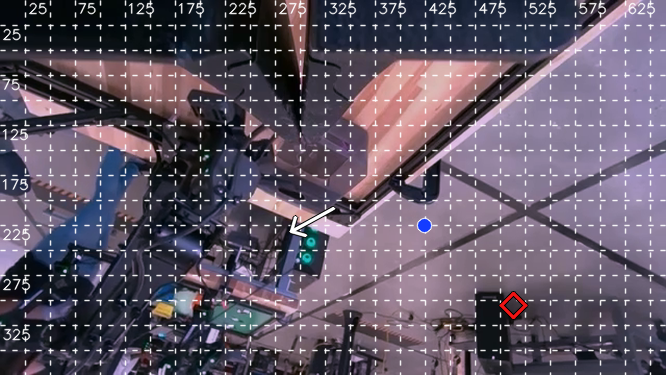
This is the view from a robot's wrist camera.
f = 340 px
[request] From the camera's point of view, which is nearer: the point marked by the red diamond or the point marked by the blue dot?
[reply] The point marked by the blue dot.
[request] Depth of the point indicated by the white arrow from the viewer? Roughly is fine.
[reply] 2.0 m.
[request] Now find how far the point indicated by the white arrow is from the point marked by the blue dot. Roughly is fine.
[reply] 1.0 m.
